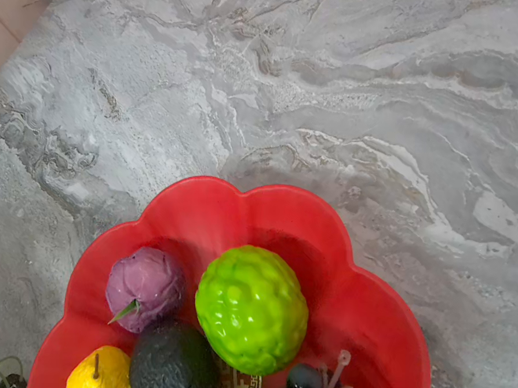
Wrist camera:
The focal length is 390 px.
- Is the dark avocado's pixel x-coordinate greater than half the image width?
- No
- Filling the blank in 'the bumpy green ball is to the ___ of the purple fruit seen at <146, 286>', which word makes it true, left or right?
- Right
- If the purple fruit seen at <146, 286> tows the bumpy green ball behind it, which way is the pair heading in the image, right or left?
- Left
